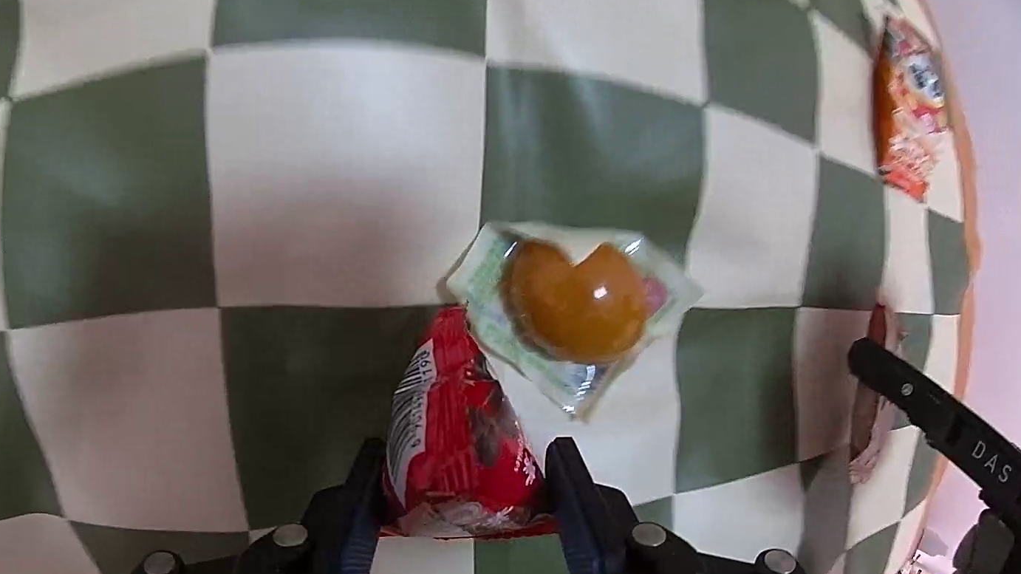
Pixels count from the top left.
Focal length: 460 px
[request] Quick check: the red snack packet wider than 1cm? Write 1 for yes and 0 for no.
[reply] 1
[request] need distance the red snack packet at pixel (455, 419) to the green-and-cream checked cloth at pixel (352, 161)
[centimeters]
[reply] It's about 6.6cm.
